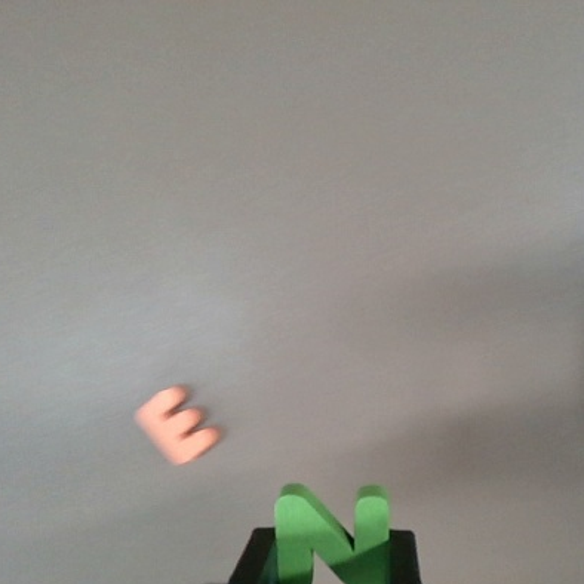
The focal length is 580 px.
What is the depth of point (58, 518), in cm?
26.6
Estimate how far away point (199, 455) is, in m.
0.26
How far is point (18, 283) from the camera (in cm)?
25.6
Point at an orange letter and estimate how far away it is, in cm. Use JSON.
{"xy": [178, 424], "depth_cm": 25.3}
